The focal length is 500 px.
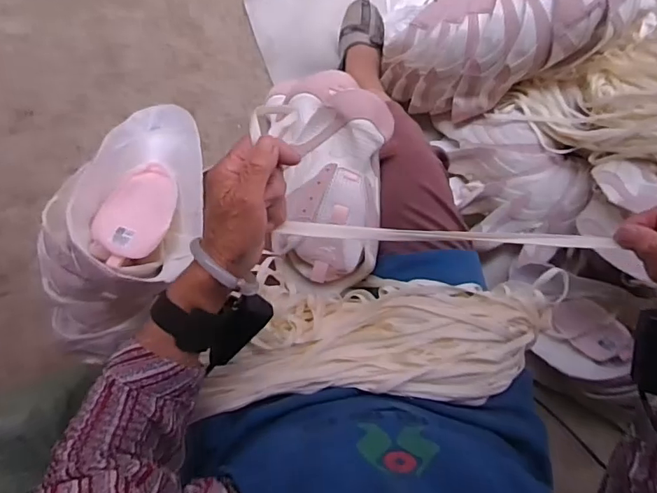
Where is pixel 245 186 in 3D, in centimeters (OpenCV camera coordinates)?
(-6.3, -4.6, 37.9)

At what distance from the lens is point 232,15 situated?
1.054 m

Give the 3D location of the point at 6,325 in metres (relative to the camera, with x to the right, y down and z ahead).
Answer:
(-0.665, 0.163, 1.025)

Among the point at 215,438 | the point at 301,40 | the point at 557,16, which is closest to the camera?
the point at 215,438

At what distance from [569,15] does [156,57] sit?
0.789 metres

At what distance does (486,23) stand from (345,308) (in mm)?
518

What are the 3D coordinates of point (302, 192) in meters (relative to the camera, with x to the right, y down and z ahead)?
(-0.028, -0.060, 0.546)

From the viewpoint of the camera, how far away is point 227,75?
1027 mm

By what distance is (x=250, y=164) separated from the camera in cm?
38.2

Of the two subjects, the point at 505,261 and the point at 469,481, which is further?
the point at 505,261

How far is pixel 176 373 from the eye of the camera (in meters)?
0.404

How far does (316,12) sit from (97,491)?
3.141 ft

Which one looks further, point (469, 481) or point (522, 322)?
point (522, 322)

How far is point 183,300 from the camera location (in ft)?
1.278

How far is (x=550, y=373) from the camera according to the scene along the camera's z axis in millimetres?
831

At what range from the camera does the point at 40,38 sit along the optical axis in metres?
1.080

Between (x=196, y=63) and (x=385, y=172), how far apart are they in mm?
629

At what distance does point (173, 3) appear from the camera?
1.063m

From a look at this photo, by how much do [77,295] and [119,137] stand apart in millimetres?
203

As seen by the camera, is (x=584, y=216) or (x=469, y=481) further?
(x=584, y=216)

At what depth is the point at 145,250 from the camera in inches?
23.58

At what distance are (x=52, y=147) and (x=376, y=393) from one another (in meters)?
0.899

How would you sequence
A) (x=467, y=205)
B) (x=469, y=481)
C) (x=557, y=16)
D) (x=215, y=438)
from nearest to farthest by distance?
(x=469, y=481) → (x=215, y=438) → (x=557, y=16) → (x=467, y=205)
